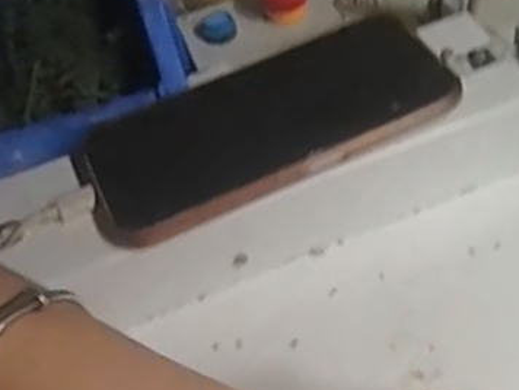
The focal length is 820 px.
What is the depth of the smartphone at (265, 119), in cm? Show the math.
Edges: (95, 223), (453, 73)
True span across the view ~ 17.3 cm
Span in pixels = sqrt((453 - 95)**2 + (223 - 73)**2) = 388 px
Depth = focal length * true span / span in pixels = 820 * 17.3 / 388 = 36.6 cm
